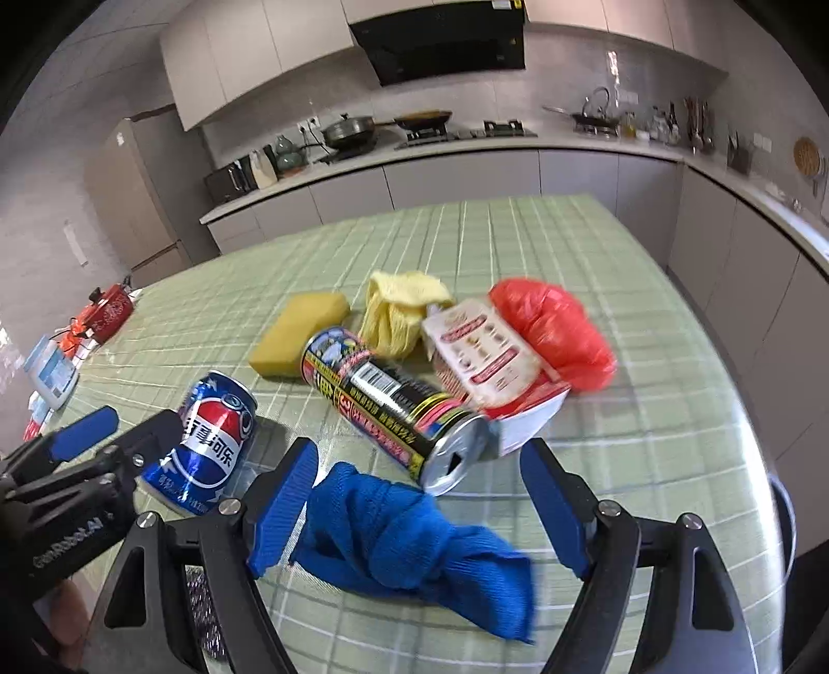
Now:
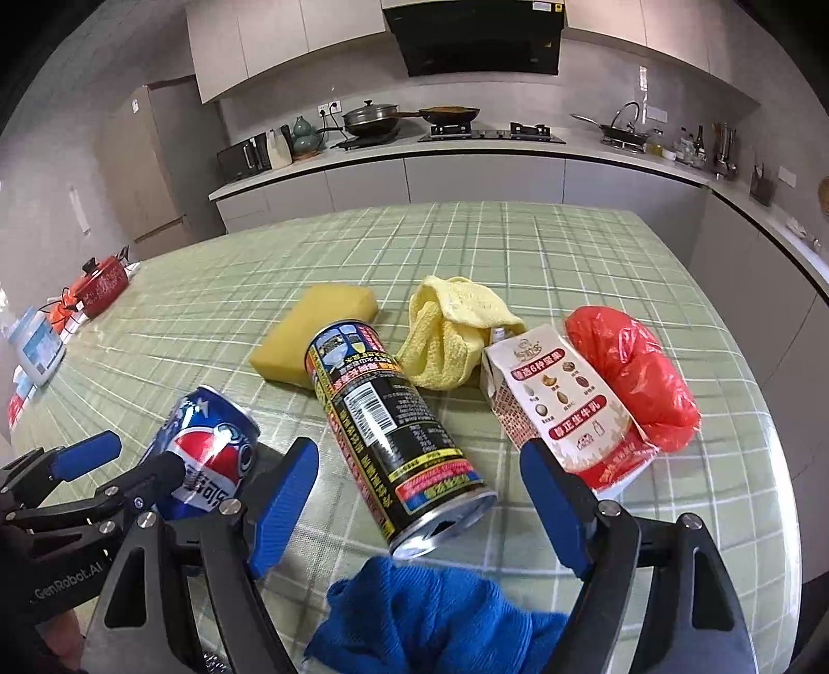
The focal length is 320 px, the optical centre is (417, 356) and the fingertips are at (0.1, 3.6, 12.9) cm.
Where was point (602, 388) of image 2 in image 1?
[515, 341]
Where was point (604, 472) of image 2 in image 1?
[518, 407]
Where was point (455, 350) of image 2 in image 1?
[397, 325]
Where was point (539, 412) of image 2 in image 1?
[463, 365]
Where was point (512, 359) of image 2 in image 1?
[443, 327]
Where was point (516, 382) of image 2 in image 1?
[444, 344]
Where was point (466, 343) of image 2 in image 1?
[406, 320]
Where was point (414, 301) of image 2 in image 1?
[368, 293]
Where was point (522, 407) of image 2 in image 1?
[449, 363]
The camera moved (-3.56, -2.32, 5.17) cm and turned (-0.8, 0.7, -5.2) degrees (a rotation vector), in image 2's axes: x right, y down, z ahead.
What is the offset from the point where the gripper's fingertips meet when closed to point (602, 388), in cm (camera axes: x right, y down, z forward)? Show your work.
In image 1: (515, 341)
Lens distortion: too large to triangulate
Depth by eye ≈ 14.6 cm
Right of the camera ≈ 9.7 cm
Down from the camera ≈ 1.7 cm
From the fingertips = (right, down, depth) - fingertips = (9.7, 1.7, 14.6) - (0.1, 3.6, 12.9) = (9.6, -1.9, 1.7) cm
Would closing now pinch that exact spot? no
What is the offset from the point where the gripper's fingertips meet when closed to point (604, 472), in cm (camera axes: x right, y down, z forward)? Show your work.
In image 1: (518, 407)
Lens distortion: too large to triangulate
Depth by eye ≈ 12.3 cm
Right of the camera ≈ 8.7 cm
Down from the camera ≈ 5.4 cm
From the fingertips = (right, down, depth) - fingertips = (8.7, 5.4, 12.3) - (0.1, 3.6, 12.9) = (8.6, 1.8, -0.6) cm
Would closing now pinch that exact spot? no
